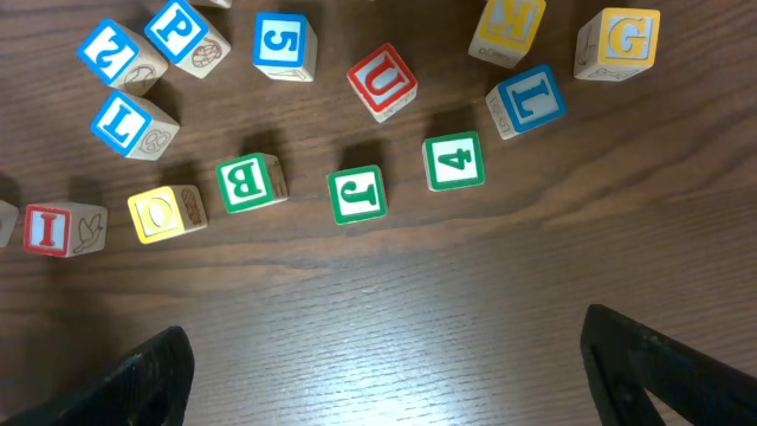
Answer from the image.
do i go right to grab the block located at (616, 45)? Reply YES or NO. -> YES
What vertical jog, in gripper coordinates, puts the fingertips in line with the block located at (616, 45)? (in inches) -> up: 2.6 in
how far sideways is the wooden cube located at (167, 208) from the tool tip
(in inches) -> left: 4.9 in
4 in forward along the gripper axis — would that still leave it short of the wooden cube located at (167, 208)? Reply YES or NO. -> YES
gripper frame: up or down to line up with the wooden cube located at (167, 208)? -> down
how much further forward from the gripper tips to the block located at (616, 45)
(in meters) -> approximately 0.153 m
